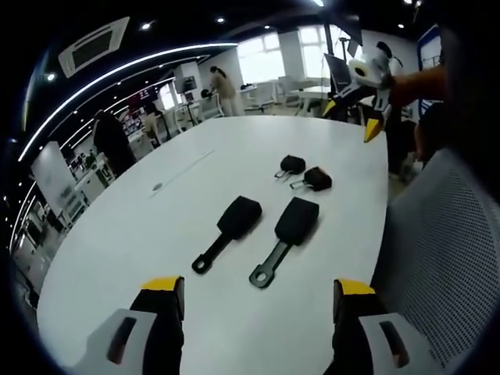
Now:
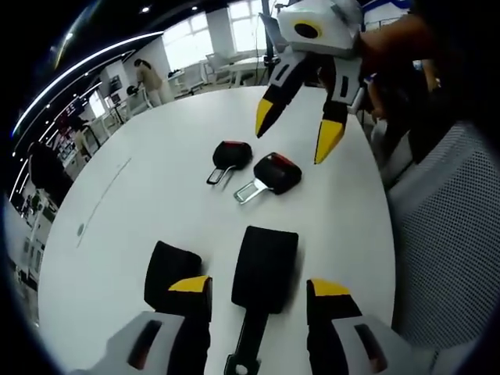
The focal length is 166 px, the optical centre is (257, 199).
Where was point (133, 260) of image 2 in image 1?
[211, 208]
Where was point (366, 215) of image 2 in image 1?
[367, 212]
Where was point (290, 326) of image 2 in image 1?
[302, 258]
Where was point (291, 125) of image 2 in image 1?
[336, 153]
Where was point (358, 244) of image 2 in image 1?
[356, 226]
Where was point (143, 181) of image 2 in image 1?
[226, 167]
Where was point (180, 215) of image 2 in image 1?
[253, 190]
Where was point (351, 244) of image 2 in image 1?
[352, 224]
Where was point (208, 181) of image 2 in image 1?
[275, 175]
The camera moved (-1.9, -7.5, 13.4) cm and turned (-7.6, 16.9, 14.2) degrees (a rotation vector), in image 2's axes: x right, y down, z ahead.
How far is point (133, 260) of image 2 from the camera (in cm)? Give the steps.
Match in image 1: (211, 208)
Lens distortion: too large to triangulate
Estimated depth ≈ 17.7 cm
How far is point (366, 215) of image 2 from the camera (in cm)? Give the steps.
Match in image 1: (367, 212)
Lens distortion: too large to triangulate
Estimated depth ≈ 17.9 cm
